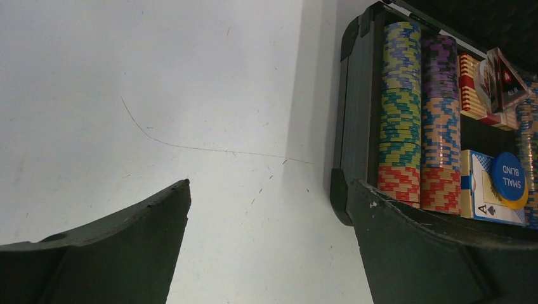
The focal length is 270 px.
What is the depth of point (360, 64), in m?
0.251
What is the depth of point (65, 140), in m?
0.181
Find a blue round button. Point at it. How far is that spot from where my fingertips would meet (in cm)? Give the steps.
Where the fingertips would meet: pixel (268, 187), depth ≈ 14.9 cm
Blue round button: pixel (507, 169), depth ≈ 26.7 cm
Forward = object depth - fingertip depth = 26.7 - 14.9 = 11.8 cm
Right of the fingertips ≈ 23.5 cm
Down from the fingertips ≈ -0.2 cm
Total distance = sqrt(forward^2 + right^2 + down^2) = sqrt(11.8^2 + 23.5^2 + (-0.2)^2) = 26.3 cm
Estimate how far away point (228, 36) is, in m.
0.241
